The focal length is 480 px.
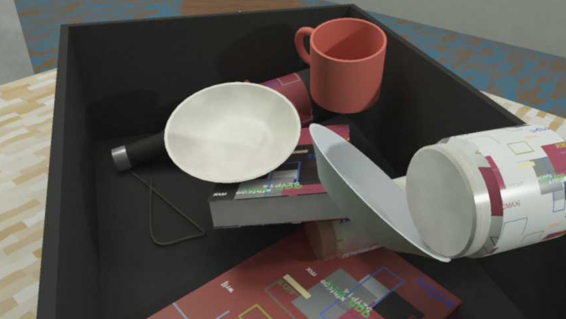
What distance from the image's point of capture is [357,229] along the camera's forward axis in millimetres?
460

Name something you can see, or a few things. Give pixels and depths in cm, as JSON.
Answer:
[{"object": "plate", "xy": [370, 191], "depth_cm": 42.8}, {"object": "jar", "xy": [494, 191], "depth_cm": 31.5}, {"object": "mug", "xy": [344, 76], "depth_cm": 54.9}, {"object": "bowl", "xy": [232, 132], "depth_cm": 52.8}]

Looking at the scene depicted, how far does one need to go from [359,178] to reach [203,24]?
0.34 meters

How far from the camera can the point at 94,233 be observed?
501mm

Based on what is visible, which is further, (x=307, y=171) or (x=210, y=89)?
(x=210, y=89)

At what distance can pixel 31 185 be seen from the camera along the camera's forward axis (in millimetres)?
608

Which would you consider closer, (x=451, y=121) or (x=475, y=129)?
(x=475, y=129)

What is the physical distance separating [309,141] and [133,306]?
0.842 feet

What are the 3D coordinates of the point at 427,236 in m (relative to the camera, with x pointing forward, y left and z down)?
(0.367, -0.110, 0.058)

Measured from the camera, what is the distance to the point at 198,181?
62.2cm

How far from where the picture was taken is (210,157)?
50.6 cm

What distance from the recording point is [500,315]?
0.47 metres

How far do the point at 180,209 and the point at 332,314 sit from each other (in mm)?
230

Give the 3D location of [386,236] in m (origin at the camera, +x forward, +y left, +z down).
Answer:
(0.328, -0.070, 0.052)

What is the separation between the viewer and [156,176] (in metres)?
0.63

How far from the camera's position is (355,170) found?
43.1 centimetres

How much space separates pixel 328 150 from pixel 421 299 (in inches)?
6.84

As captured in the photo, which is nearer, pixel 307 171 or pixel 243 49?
pixel 307 171
